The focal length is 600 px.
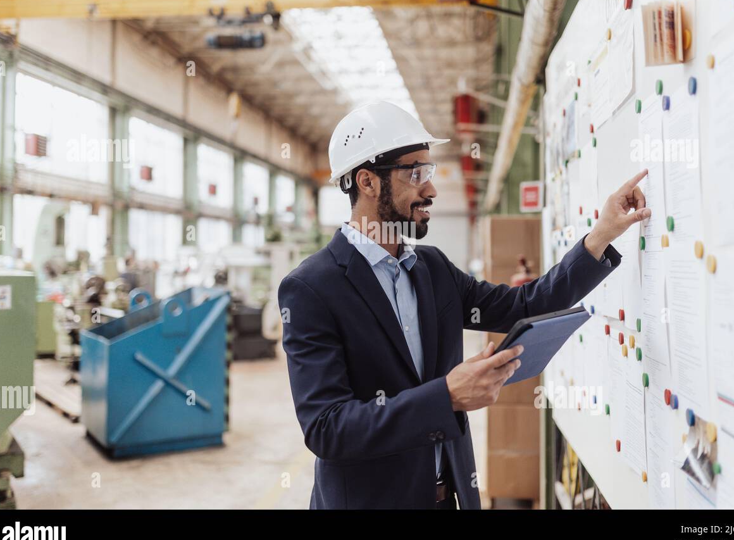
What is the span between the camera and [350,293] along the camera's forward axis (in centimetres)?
171

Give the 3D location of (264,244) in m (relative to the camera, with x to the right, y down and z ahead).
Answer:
(-2.07, -0.52, 12.28)

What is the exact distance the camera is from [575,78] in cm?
224

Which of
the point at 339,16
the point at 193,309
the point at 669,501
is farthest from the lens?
the point at 339,16

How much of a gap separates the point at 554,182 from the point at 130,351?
3895 millimetres

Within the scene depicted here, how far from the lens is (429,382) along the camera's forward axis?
4.73ft

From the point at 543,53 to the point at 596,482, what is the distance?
92.8 inches

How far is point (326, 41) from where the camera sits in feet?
46.8

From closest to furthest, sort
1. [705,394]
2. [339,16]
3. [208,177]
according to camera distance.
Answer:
1. [705,394]
2. [339,16]
3. [208,177]

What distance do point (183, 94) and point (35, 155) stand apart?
6.31 m

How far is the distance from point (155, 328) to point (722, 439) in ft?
16.0

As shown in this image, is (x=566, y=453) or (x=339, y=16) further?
(x=339, y=16)

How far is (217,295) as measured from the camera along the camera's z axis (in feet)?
19.0

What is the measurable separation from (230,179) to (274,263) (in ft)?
30.3

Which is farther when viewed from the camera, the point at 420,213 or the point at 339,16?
the point at 339,16

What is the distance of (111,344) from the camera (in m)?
5.06

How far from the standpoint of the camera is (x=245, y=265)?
38.0 ft

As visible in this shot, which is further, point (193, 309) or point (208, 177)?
point (208, 177)

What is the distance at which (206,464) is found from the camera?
5.14 metres

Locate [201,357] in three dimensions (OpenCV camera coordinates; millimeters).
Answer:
(-1512, 798, 5556)

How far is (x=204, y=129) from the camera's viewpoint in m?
17.5

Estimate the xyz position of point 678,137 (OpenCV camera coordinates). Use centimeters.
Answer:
(67, -29, 127)

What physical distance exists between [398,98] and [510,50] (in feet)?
41.6
